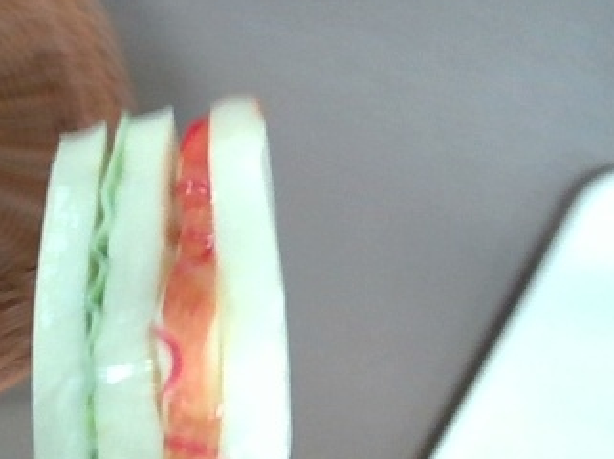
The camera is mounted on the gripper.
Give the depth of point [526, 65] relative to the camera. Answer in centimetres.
It's 41.9 cm away.

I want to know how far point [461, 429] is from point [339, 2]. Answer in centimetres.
Just about 26.5 cm.

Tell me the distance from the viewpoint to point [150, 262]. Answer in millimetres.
That's 126 mm.

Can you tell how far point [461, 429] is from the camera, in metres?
I'd say 0.464 m.

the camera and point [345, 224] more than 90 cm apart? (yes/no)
No.

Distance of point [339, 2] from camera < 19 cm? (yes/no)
No.

